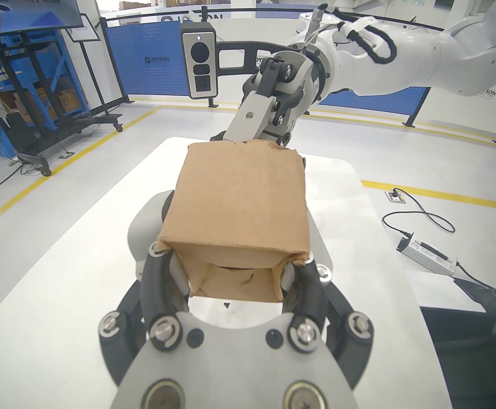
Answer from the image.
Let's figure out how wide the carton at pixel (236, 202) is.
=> 7.0 cm
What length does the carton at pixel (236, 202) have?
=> Roughly 10.1 cm.
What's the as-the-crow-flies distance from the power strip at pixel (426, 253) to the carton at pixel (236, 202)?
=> Close to 135.1 cm.
